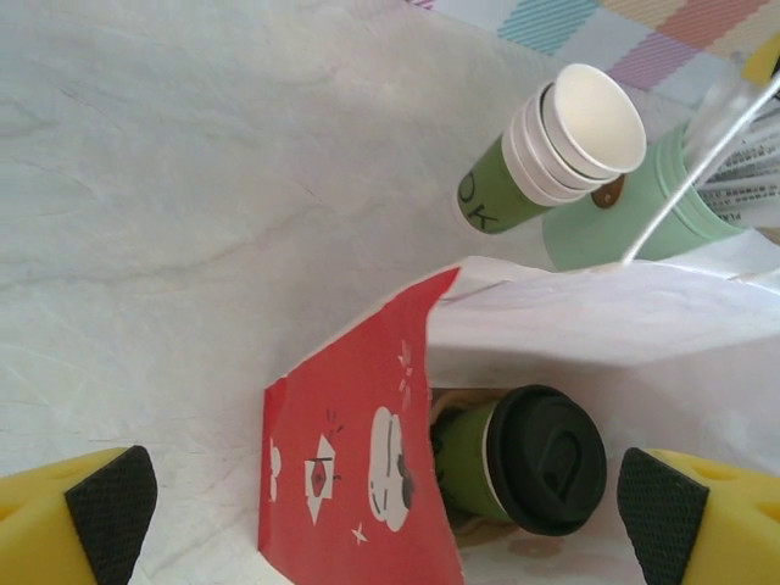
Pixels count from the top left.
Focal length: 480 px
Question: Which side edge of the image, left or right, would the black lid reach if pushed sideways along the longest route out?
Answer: left

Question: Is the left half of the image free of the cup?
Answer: yes

